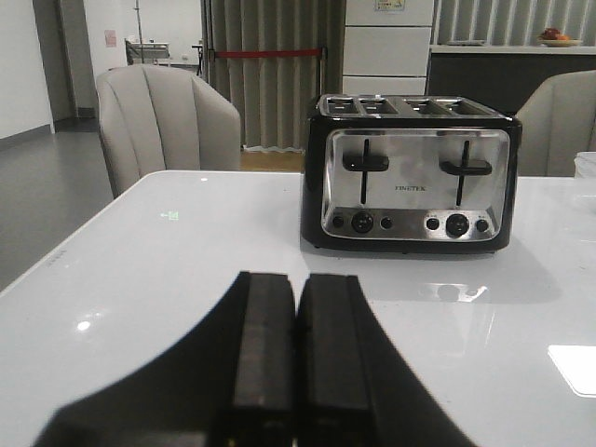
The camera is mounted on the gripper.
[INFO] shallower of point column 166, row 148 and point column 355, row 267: point column 355, row 267
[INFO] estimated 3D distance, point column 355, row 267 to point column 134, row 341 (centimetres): 26.3
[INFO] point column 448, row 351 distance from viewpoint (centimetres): 41.1
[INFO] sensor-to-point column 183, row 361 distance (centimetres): 7.8
